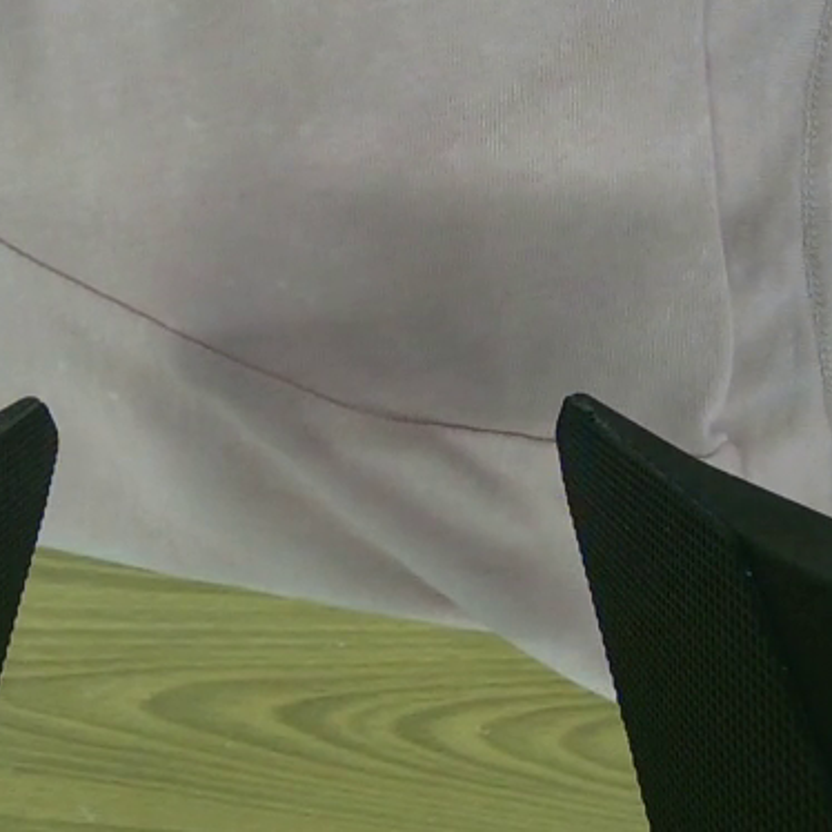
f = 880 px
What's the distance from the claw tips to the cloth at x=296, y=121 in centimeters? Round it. 6 centimetres
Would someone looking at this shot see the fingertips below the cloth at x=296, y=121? yes
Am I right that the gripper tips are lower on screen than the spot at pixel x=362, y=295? yes
